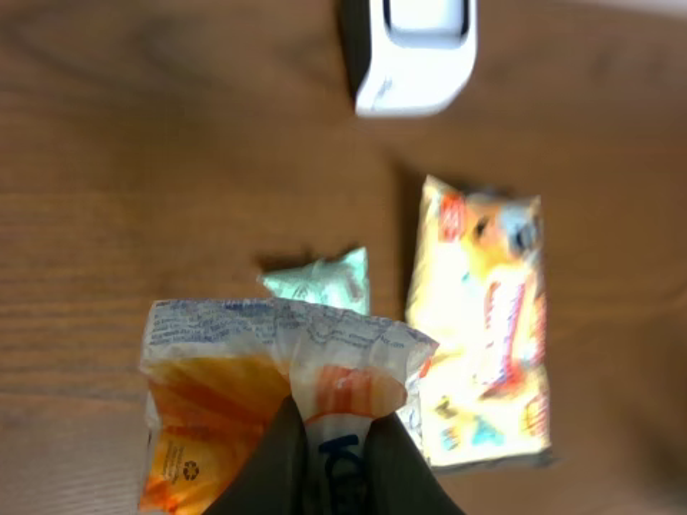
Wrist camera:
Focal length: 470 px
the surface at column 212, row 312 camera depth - 109 millimeters.
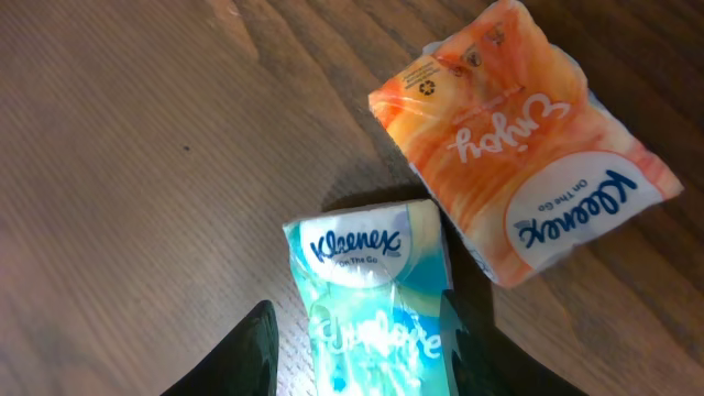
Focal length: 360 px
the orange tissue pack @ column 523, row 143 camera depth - 99 millimeters.
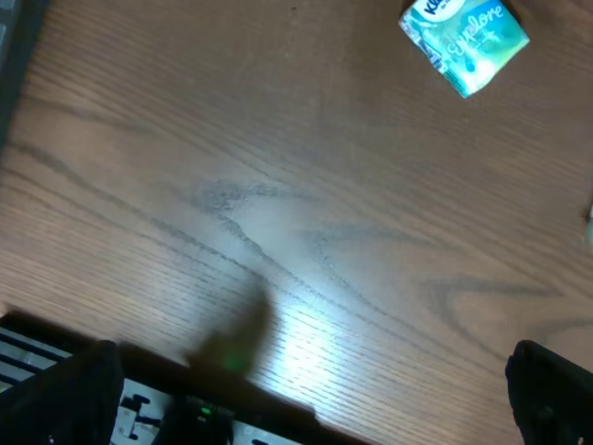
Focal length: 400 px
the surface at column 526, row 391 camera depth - 82 millimeters.
